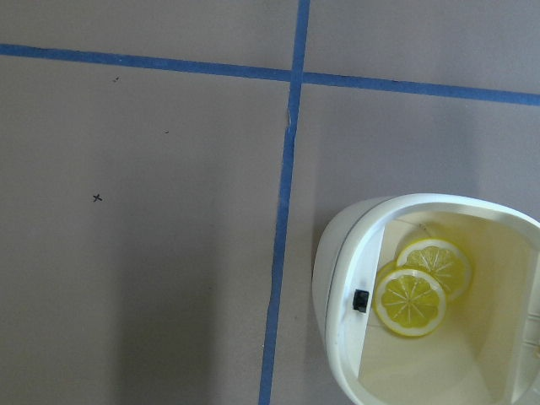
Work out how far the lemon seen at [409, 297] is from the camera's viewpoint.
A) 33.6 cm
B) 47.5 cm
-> A
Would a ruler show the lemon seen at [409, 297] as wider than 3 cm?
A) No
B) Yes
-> B
